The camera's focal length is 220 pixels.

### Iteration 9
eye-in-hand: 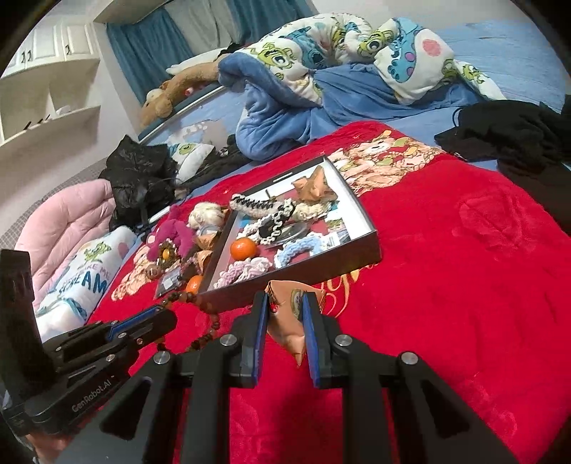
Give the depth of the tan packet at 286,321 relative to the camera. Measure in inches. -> I'd estimate 4.5 inches.

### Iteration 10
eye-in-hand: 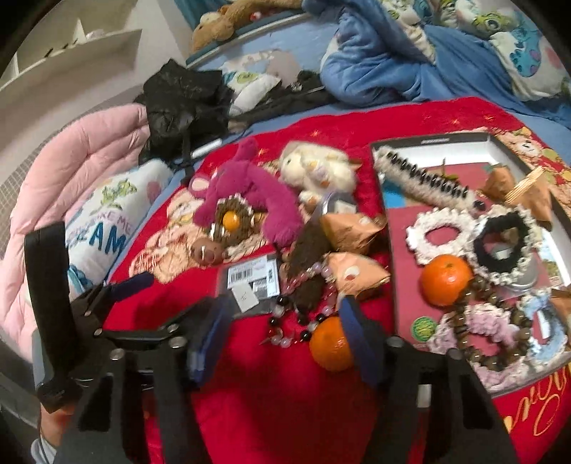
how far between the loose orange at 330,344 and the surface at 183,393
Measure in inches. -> I'd say 4.0 inches.
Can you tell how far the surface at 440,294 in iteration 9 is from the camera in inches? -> Somewhere near 5.8 inches.
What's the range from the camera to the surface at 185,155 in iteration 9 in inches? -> Approximately 45.9 inches.

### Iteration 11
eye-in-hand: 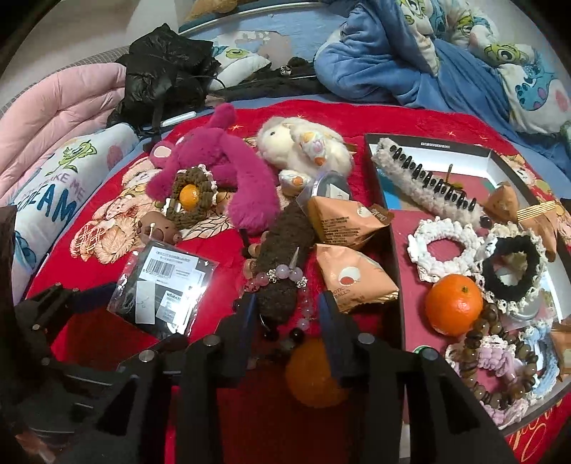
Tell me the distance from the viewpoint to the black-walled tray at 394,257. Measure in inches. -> Looks like 4.6 inches.
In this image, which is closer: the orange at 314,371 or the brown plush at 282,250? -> The orange is nearer the lens.

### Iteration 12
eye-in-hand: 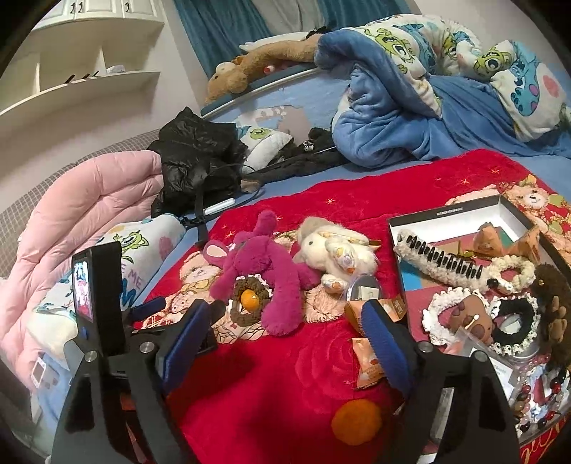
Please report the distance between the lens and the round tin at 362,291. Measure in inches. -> Estimated at 8.2 inches.
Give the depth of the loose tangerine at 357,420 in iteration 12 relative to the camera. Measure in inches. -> I'd estimate 4.4 inches.
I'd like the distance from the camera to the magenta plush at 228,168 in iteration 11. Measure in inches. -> 8.3 inches or so.
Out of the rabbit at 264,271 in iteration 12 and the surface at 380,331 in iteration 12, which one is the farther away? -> The rabbit at 264,271 in iteration 12 is the more distant one.
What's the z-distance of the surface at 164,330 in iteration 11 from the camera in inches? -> Roughly 5.1 inches from the viewpoint.
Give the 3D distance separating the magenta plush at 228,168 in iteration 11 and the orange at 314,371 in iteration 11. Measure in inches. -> It's about 7.7 inches.
